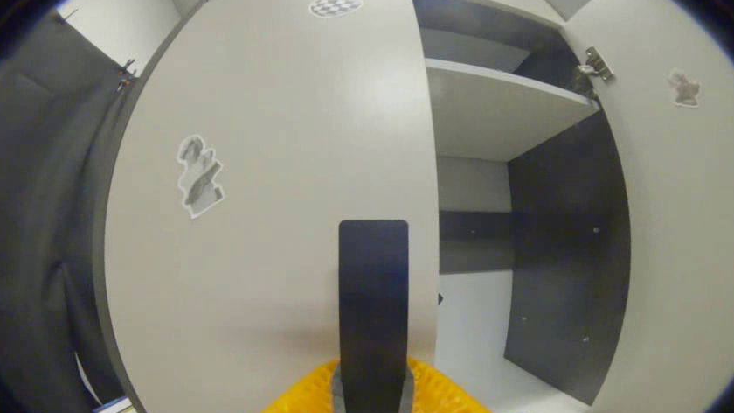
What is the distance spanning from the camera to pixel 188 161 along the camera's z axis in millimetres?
170

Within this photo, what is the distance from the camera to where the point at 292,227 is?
0.163m

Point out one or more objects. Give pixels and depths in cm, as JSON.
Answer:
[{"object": "shoe cabinet", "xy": [509, 116], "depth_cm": 33.6}]

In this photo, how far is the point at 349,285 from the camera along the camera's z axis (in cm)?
11.8

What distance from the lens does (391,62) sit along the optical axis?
193mm

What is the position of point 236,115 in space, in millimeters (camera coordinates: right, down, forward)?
(-94, -76, 179)

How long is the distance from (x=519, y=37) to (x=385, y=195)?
1.358 feet

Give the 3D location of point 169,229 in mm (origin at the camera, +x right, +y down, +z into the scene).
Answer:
(-138, 16, 160)

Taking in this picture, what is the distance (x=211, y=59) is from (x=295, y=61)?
0.087 m

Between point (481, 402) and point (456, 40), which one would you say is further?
point (456, 40)

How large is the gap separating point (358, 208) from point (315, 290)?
6.1cm

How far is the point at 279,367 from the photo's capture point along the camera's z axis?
0.472 feet

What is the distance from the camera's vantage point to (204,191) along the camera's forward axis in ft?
0.545

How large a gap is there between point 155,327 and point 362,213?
0.182 metres

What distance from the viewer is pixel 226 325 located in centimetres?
14.8

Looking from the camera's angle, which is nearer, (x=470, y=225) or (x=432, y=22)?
(x=432, y=22)

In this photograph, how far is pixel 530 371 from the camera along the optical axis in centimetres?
35.9

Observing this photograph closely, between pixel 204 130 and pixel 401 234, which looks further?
pixel 204 130
